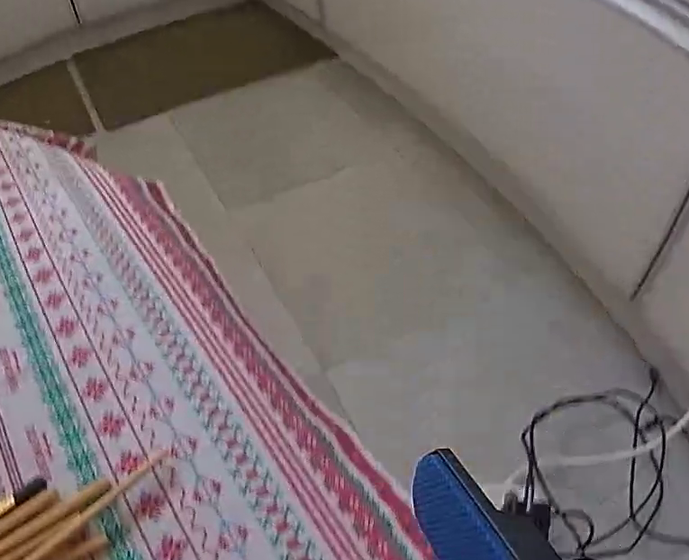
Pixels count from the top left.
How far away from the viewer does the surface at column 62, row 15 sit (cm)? Maybe 102.8cm.
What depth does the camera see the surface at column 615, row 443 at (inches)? 22.5in.
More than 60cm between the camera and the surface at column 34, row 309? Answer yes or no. no
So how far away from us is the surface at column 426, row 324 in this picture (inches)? Looks like 26.4in.
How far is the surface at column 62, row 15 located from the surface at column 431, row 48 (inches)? My estimate is 32.8in.
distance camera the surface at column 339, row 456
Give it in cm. 30.7cm.
